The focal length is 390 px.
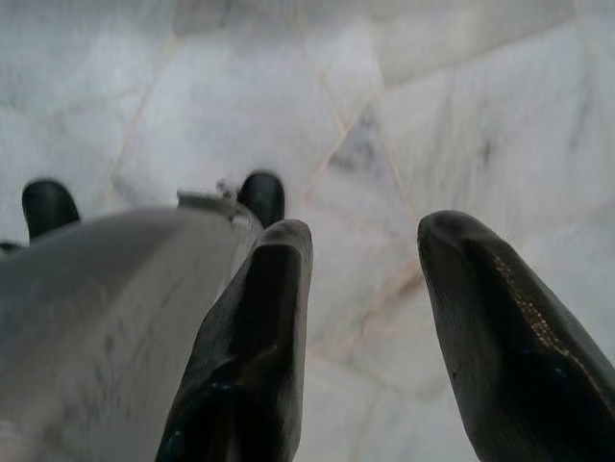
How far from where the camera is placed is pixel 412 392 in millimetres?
712

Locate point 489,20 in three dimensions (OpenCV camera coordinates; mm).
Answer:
(294, -325, 620)

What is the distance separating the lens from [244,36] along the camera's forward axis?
0.58 m

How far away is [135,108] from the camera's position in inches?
22.87

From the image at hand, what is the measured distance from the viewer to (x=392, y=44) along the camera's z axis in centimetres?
60.7

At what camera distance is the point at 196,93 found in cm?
58.6

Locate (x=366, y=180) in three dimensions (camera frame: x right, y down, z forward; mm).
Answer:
(98, -71, 636)

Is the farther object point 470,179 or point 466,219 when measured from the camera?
point 470,179

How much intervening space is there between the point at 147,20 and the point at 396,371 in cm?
70.0

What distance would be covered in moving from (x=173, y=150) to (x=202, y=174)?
0.183 ft

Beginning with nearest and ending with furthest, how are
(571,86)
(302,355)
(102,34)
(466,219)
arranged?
(302,355) → (466,219) → (102,34) → (571,86)

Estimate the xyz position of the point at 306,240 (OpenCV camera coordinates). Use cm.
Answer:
(0.0, 0.4, 9.7)

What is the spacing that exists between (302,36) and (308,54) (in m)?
0.03

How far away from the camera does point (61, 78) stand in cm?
56.3

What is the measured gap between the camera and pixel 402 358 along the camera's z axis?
699 millimetres

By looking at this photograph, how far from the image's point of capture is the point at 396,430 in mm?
723

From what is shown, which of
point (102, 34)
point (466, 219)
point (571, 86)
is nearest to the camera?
point (466, 219)

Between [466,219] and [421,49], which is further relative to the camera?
[421,49]

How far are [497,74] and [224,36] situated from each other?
44.2 centimetres

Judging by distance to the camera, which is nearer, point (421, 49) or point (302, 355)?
point (302, 355)

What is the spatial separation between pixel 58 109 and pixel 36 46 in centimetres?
8.7

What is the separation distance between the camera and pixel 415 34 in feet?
2.00

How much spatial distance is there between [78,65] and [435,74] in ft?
1.78
